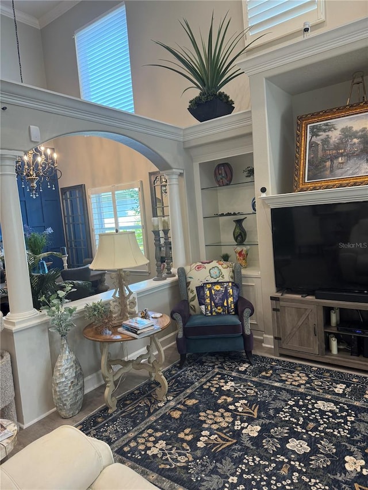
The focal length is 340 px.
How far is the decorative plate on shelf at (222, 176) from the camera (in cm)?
448.4
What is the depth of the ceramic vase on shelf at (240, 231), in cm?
439.5
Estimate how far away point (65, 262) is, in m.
6.355
